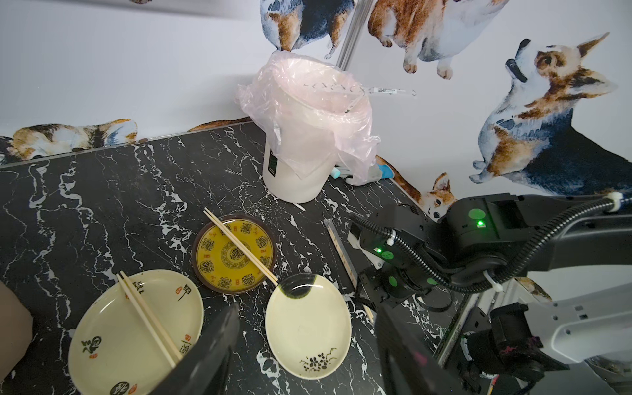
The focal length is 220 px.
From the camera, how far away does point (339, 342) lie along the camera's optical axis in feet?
1.197

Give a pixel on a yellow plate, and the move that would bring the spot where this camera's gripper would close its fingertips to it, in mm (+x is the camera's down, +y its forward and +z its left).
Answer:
[224, 261], offset (64, 302, 153)

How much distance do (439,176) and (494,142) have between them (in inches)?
6.21

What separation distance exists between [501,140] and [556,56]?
6.56 inches

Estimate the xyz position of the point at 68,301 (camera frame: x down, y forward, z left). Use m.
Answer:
(0.142, 0.307, 0.335)

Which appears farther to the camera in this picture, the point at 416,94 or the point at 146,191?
the point at 416,94

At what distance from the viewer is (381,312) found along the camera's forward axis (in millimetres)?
92

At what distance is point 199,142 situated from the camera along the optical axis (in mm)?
568

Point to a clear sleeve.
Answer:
(393, 90)

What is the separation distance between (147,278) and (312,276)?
267 millimetres

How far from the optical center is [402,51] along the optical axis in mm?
652

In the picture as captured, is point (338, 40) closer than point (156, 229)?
No

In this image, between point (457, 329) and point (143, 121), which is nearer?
point (457, 329)

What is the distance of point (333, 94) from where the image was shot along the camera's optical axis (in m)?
0.441

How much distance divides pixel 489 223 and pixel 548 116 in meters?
0.441

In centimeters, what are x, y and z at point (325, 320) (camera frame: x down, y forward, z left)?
(20.7, 38.4, -2.9)

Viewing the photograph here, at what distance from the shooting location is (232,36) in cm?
53.2

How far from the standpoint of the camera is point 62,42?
37.4 cm

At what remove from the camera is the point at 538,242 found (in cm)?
19.8

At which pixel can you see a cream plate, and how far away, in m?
(122, 336), 0.296 m
